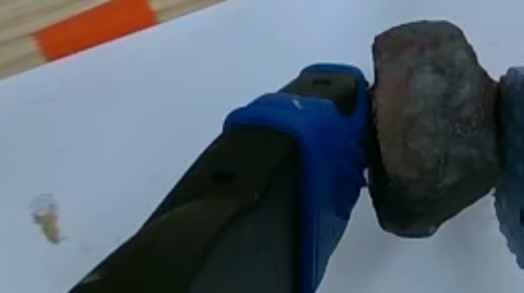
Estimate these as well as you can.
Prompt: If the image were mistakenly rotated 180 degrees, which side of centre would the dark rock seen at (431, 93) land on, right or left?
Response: left

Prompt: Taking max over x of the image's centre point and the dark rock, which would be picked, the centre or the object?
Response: the object

